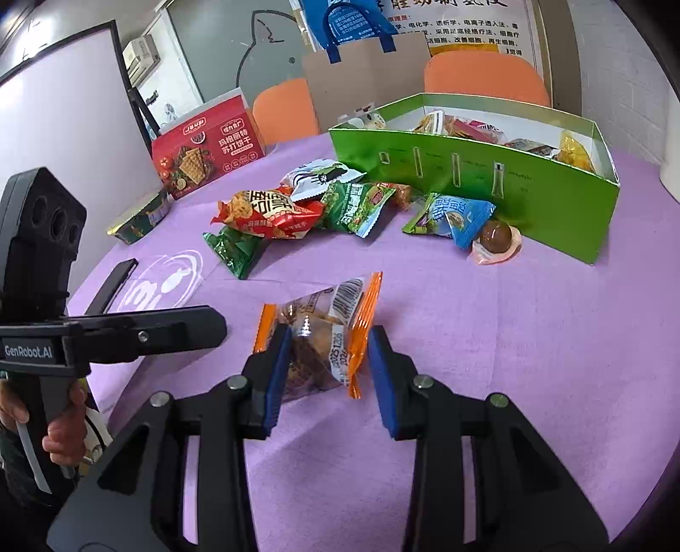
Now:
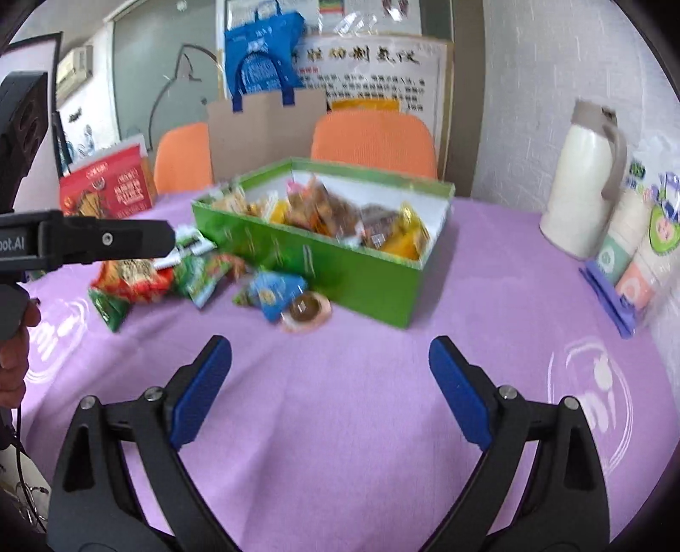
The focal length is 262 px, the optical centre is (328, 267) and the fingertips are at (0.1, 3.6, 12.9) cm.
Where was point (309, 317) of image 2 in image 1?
[501, 246]
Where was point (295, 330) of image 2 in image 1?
[489, 261]
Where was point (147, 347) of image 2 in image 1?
[293, 292]
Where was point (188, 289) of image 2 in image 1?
[344, 220]
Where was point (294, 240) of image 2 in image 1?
[483, 154]
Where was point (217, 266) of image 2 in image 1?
[379, 191]
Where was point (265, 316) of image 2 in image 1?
[455, 244]
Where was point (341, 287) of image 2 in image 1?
[525, 218]
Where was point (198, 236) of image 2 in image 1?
[342, 166]
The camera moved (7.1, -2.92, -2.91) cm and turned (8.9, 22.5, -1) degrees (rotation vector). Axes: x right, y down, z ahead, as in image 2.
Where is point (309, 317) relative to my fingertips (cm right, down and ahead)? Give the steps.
Match in image 1: (501, 246)
Lens distortion: too large to triangulate
Depth by eye ≈ 21.7 cm
Right of the camera ≈ -1.6 cm
Down from the camera ≈ 4.3 cm
Offset = (right, down, depth) - fingertips = (-1.6, 4.3, 21.7) - (0.1, 3.6, 12.9) = (-1.7, 0.7, 8.8) cm
Would the fingertips close on that exact spot? no
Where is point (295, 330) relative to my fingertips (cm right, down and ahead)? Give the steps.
Match in image 1: (489, 261)
Lens distortion: too large to triangulate
Depth by eye ≈ 21.4 cm
Right of the camera ≈ -2.8 cm
Down from the camera ≈ 5.3 cm
Offset = (right, down, depth) - fingertips = (-2.8, 5.3, 21.4) - (0.1, 3.6, 12.9) = (-2.9, 1.7, 8.5) cm
Would the fingertips close on that exact spot? no
